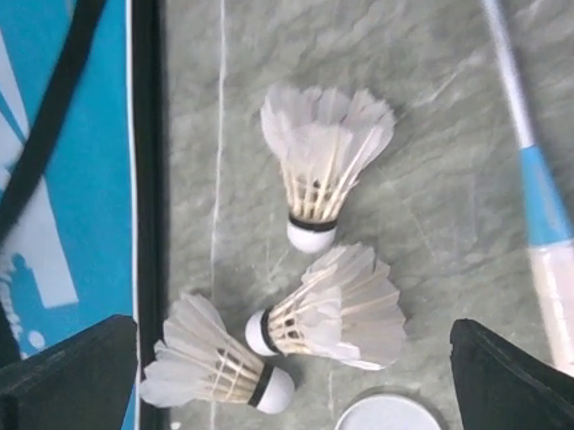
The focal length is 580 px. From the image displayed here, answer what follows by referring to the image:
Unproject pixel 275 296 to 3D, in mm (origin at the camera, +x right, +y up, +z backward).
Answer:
(-7, -48, -341)

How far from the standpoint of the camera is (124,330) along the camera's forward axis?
0.471 ft

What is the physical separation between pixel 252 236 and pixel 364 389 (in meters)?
0.11

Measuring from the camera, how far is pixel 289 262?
33.5 centimetres

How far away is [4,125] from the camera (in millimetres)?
362

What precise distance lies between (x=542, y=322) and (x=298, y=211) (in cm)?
14.4

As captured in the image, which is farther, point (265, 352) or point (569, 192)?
point (265, 352)

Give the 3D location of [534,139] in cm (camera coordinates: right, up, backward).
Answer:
(12.5, 3.8, -28.9)

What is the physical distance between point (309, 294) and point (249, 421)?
0.393 ft

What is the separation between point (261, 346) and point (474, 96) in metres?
0.17

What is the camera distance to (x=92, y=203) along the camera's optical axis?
35.3 centimetres

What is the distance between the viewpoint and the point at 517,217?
0.976 ft

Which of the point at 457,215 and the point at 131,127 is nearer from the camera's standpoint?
the point at 457,215

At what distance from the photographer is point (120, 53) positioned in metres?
0.33

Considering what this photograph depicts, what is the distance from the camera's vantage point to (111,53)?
0.33 meters

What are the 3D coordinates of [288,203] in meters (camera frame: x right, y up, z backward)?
(0.001, 0.006, -0.304)

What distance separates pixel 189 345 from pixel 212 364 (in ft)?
0.06

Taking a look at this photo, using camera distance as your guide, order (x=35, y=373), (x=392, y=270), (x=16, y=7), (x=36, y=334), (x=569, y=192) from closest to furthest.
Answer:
(x=35, y=373) < (x=569, y=192) < (x=392, y=270) < (x=16, y=7) < (x=36, y=334)

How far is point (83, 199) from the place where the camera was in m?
0.35

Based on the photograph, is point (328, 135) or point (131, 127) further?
point (131, 127)

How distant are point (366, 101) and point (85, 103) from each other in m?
0.16

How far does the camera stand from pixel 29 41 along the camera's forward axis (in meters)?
0.35

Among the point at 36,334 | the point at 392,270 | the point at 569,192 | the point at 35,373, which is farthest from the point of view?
the point at 36,334
